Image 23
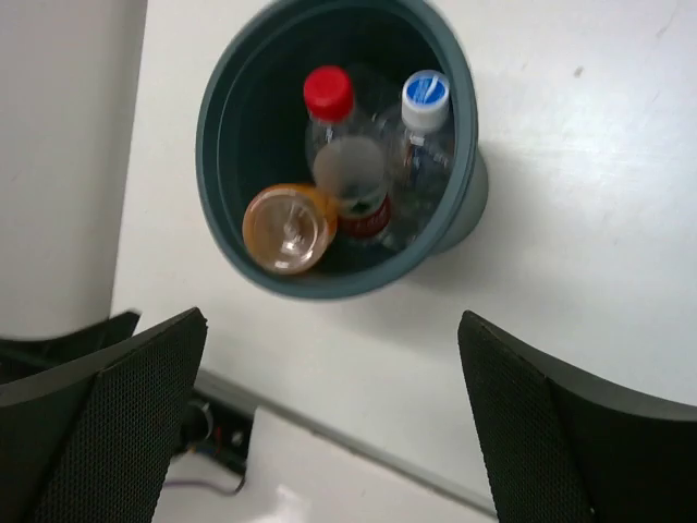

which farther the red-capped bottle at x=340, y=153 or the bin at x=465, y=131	red-capped bottle
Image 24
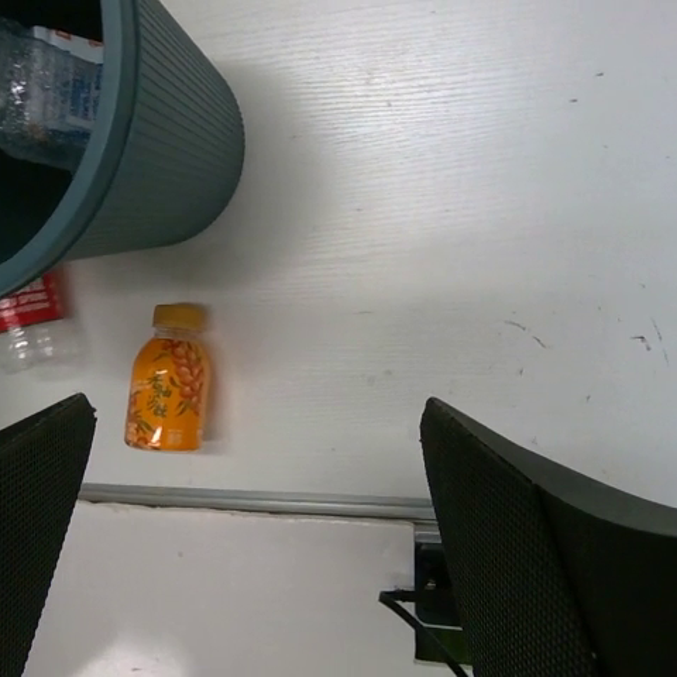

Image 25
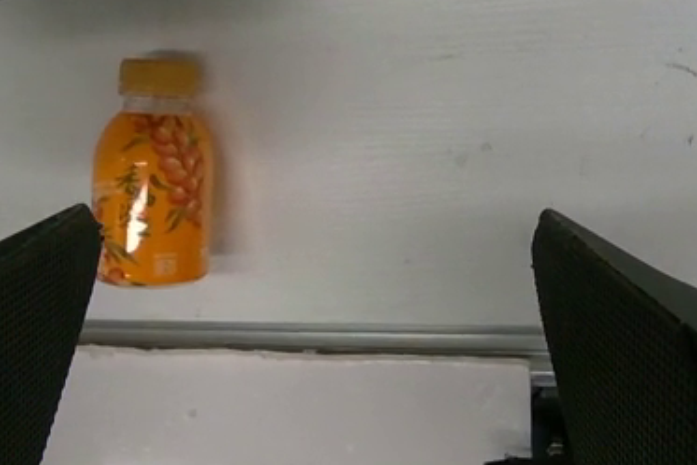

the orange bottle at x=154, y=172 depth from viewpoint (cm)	37.1
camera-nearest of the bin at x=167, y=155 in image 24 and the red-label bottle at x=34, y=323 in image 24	bin
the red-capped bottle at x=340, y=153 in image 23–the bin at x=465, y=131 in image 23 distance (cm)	9.0
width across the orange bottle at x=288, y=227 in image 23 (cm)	6.6
